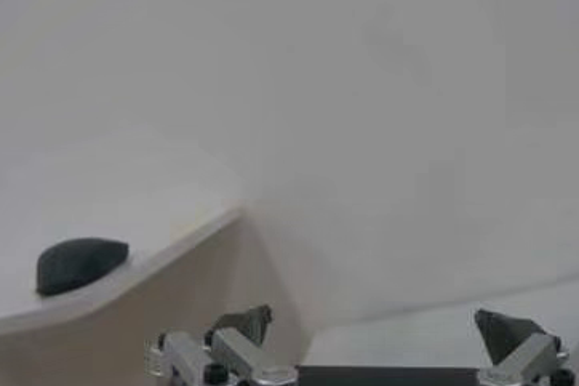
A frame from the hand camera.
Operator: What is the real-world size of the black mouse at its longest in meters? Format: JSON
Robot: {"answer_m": 0.089}
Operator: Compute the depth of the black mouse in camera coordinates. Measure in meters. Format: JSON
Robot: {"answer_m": 0.478}
